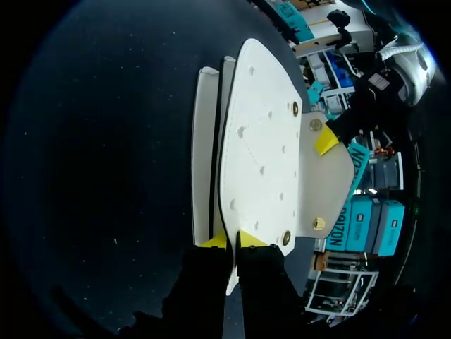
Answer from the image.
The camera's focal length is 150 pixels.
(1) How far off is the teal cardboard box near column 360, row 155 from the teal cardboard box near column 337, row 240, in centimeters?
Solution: 56.8 centimeters.
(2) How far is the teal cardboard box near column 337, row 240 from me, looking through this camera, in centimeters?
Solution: 75.4 centimeters.
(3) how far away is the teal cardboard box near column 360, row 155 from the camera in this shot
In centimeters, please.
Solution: 64.1 centimeters.
